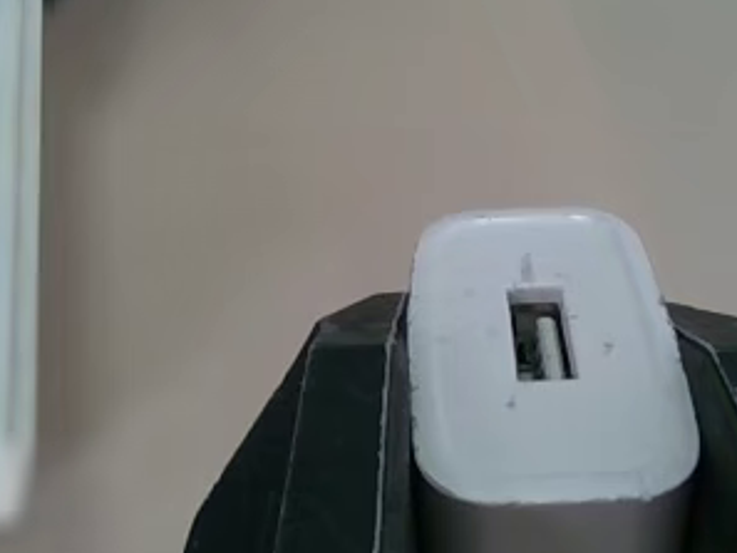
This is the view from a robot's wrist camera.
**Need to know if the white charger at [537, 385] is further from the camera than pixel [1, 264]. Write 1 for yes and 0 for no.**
0

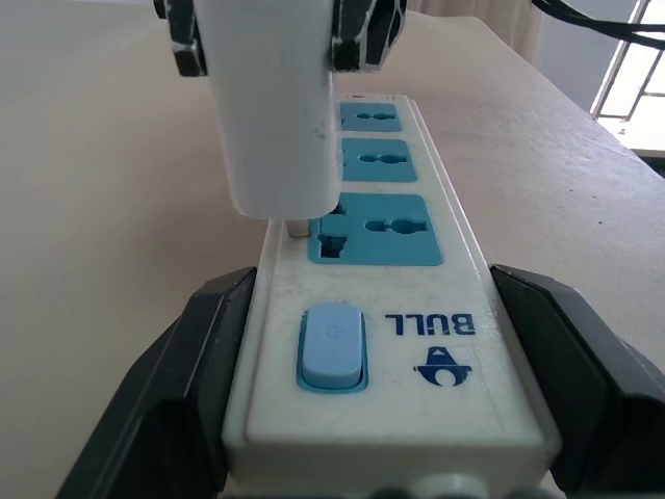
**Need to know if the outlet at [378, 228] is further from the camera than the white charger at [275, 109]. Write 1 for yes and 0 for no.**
1

